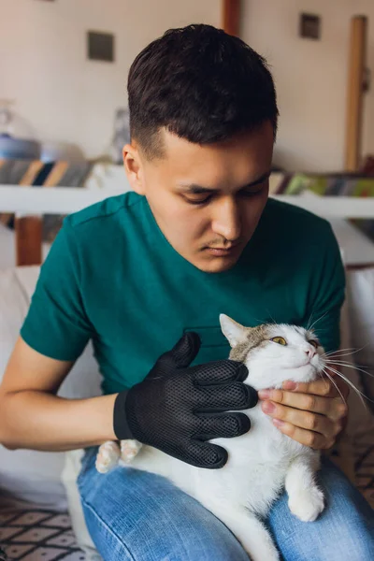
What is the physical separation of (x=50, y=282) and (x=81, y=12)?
2.28 m

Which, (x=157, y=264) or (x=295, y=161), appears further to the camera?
(x=295, y=161)

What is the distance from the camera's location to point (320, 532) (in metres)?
0.82

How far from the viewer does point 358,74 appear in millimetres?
3207

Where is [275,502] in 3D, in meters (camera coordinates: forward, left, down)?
(0.86, -0.13, 0.33)

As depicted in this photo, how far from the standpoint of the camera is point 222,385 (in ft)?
2.57

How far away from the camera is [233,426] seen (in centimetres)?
77

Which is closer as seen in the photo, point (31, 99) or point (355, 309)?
point (355, 309)

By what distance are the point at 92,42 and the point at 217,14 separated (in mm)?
708

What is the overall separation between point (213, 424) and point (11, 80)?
245cm

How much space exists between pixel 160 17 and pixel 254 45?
0.55 metres

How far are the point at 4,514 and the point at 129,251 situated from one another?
1.91 ft

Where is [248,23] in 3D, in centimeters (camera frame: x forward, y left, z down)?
(317, -33, -140)

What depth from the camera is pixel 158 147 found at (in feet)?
2.62

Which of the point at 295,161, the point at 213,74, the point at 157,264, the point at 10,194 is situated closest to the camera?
the point at 213,74

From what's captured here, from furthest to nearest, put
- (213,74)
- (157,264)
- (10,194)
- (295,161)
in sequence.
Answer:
(295,161), (10,194), (157,264), (213,74)

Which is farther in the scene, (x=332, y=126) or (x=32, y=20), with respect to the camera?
(x=332, y=126)

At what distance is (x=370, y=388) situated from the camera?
58.7 inches

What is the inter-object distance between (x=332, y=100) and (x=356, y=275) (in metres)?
2.22

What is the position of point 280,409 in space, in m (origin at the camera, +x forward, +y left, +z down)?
(0.80, -0.13, 0.18)

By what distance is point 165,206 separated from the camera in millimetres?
835

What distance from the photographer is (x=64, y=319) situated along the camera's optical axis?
98 cm

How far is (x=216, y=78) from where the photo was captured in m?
0.74
